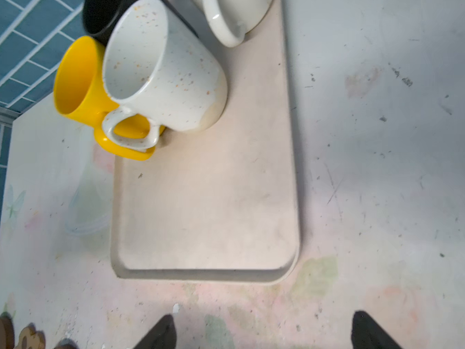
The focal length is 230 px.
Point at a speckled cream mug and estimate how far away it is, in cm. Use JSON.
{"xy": [164, 76], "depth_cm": 19.1}
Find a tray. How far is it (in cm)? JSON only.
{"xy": [206, 211], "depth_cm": 26.1}
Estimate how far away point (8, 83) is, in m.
0.528
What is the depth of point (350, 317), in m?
0.185
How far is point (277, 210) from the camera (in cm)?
22.3
